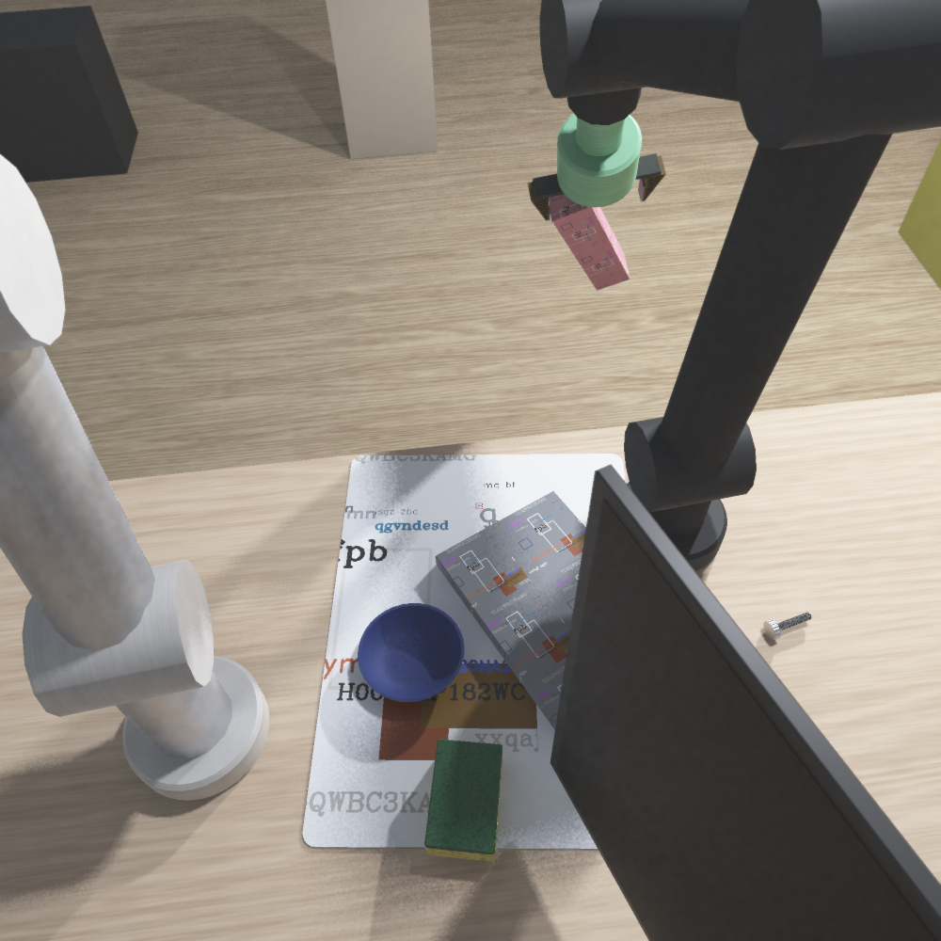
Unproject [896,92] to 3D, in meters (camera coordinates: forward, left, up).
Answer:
(0.393, -0.209, 0.185)

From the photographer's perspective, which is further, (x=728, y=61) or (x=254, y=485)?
(x=254, y=485)

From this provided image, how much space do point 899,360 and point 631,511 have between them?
208.7cm

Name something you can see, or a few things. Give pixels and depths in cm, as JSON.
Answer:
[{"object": "sponge", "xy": [464, 800], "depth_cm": 66.3}, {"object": "bolt", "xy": [775, 628], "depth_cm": 76.6}]

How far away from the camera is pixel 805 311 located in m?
2.221

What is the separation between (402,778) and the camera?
2.314 feet

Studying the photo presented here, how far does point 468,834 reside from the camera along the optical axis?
25.45 inches

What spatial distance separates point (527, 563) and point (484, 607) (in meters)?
0.067

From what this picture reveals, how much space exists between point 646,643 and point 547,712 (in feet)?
1.322

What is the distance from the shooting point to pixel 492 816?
654 millimetres

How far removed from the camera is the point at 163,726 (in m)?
0.631

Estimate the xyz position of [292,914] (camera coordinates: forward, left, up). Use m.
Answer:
(0.644, 0.143, -0.357)

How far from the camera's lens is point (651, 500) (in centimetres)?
73.8

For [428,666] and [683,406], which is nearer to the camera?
[683,406]

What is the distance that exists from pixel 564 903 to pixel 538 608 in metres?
0.256

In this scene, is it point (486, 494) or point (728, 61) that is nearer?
point (728, 61)

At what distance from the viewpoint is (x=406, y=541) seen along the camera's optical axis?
858 millimetres

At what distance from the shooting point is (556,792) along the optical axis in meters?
0.694
